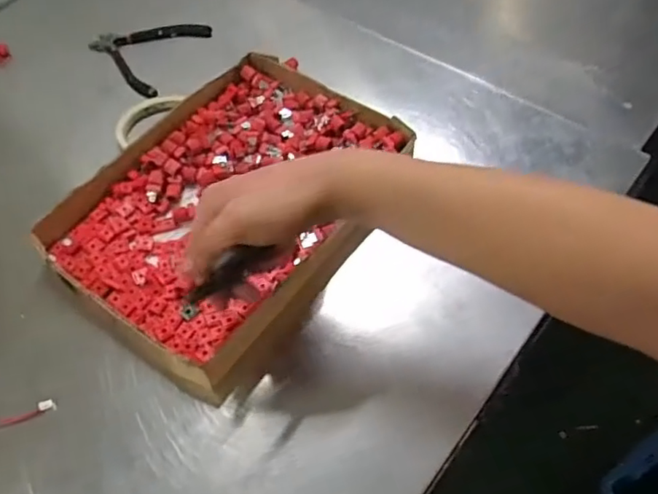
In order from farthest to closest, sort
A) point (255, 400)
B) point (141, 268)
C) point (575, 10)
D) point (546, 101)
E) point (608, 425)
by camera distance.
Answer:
point (575, 10), point (546, 101), point (141, 268), point (255, 400), point (608, 425)

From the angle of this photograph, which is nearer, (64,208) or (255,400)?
(255,400)

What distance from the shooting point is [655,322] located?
32.0 cm

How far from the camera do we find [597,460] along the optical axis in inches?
16.98

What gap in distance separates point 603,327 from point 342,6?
55.5 cm

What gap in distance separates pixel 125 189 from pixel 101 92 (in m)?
0.276

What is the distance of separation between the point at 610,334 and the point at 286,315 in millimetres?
246

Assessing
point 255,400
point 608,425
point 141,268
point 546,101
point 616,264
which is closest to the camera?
point 616,264

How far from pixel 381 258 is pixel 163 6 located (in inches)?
19.00

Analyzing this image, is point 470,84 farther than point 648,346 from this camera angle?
Yes

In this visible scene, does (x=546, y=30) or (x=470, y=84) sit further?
(x=546, y=30)

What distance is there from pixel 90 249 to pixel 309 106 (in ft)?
0.876

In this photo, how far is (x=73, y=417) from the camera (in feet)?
1.521

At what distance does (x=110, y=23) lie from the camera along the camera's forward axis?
0.760 metres

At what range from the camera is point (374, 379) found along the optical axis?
0.482 meters

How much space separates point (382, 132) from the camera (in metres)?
0.581

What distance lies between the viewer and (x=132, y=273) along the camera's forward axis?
20.70 inches

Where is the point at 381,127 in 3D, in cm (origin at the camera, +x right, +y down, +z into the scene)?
(5.3, -12.1, 58.5)

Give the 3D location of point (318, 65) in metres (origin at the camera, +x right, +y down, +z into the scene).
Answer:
(-0.014, -0.223, 0.714)

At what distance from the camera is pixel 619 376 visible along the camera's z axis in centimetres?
40.1

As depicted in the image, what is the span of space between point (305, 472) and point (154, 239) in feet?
0.843

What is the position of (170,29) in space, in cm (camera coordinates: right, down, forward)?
(-20.2, -27.7, 73.9)

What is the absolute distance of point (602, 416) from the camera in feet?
1.382
